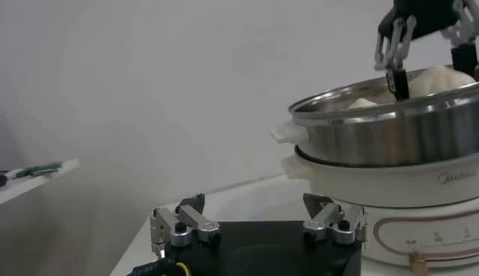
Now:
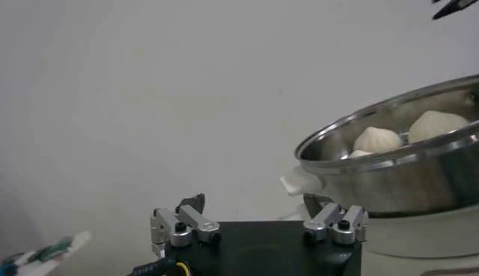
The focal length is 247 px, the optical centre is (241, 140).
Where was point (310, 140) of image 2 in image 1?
[305, 102]
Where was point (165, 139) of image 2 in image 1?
[164, 83]
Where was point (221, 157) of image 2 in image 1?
[215, 110]
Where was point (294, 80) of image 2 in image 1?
[299, 47]
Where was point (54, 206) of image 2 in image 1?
[43, 132]
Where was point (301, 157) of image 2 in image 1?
[295, 111]
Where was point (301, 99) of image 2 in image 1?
[302, 67]
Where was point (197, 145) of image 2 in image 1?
[194, 95]
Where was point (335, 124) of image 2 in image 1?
[330, 93]
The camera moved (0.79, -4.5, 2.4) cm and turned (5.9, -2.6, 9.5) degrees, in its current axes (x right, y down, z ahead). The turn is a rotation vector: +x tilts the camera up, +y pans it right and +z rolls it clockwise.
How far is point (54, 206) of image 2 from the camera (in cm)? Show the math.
In image 1: (43, 132)
Lens distortion: small
Corrected for the turn = (43, 132) rotated by (-5.9, 2.6, -9.5) degrees = (63, 188)
Parallax in y = 188 − 206 = -18 px
Pixels from centre = 188 − 140 = 48 px
Depth = (focal length × move down − pixels from centre × move ahead) / parallax = (247 × (-4.5) − 48 × 2.4) / (-18) = (-1111.5 − 115.2) / (-18) = -1226.7 / (-18) = 68.2 cm
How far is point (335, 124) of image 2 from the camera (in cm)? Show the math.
In image 1: (330, 93)
Lens distortion: small
Corrected for the turn = (330, 93) rotated by (-5.9, 2.6, -9.5) degrees = (334, 103)
Parallax in y = 103 − 124 = -21 px
Pixels from centre = 103 − 140 = -37 px
Depth = (focal length × move down − pixels from centre × move ahead) / parallax = (247 × (-4.5) − (-37) × 2.4) / (-21) = (-1111.5 − (-88.8)) / (-21) = -1022.7 / (-21) = 48.7 cm
